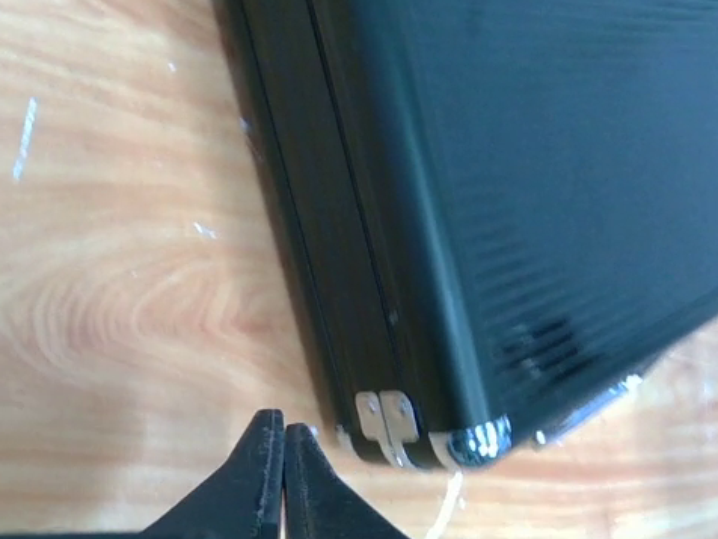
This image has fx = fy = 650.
forward reach from the gripper tips to the case at (x=522, y=142): 0.09 m
forward gap from fingertips along the tool axis to the metal latch at (x=385, y=408): 0.03 m
the case at (x=522, y=142) left-right offset from the gripper axis: 0.07 m right
